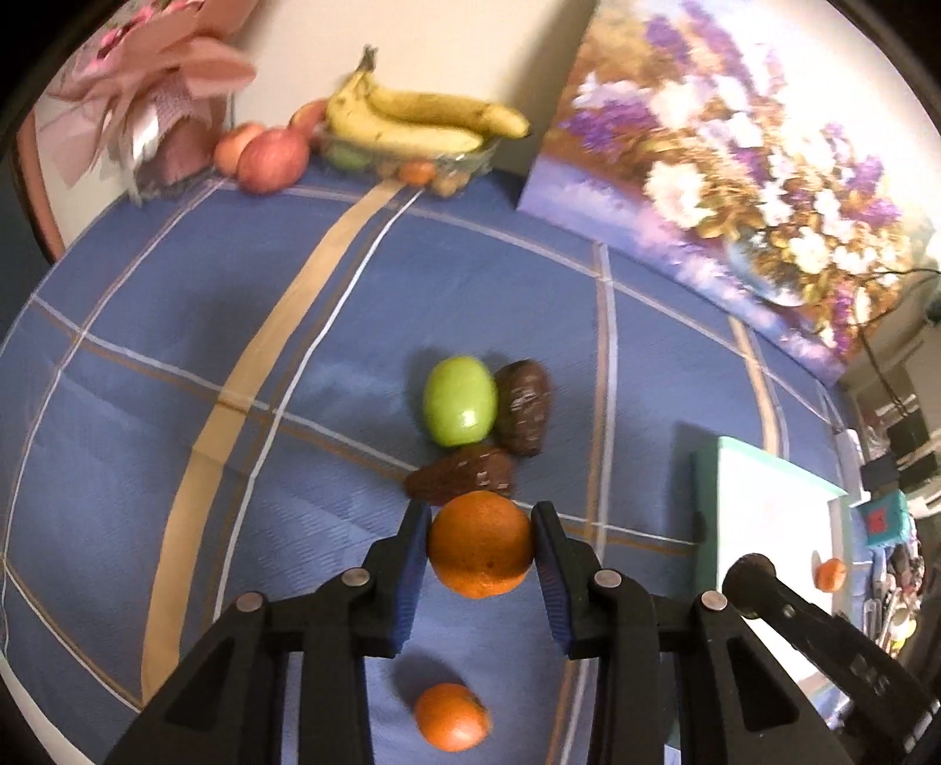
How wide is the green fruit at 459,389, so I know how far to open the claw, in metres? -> 0.038
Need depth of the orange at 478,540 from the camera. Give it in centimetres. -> 9.7
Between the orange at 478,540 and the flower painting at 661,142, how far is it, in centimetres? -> 38.6
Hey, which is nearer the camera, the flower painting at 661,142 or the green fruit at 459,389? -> green fruit
